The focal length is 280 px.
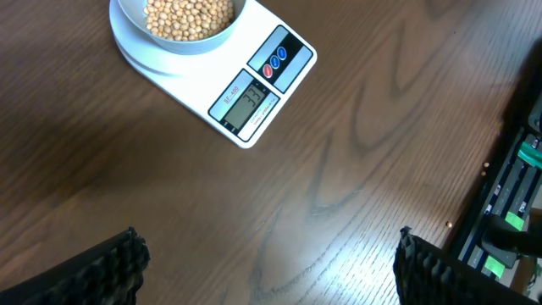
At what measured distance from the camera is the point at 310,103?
0.343m

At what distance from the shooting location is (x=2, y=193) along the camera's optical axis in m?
0.276

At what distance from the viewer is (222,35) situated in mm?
256

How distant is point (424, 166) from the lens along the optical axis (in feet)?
1.162

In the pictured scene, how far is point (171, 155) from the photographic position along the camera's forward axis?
308mm

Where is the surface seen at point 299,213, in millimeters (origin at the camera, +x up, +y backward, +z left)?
(-70, -320, -30)

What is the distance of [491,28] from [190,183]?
1.587ft

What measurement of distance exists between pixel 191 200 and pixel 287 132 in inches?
5.31

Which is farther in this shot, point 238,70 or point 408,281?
point 238,70

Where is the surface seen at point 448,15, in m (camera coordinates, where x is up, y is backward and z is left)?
(0.200, -0.398, -0.256)

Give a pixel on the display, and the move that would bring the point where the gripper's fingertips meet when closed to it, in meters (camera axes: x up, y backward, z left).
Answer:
(246,107), offset (0.085, -0.216, 0.029)

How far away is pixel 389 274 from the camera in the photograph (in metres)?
0.325

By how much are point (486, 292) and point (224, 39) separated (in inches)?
11.07

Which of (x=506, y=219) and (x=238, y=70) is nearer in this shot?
(x=238, y=70)

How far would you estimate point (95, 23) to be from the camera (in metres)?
0.317

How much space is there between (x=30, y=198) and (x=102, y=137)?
0.092 m

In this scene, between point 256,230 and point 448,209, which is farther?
point 448,209

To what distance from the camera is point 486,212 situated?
334 millimetres
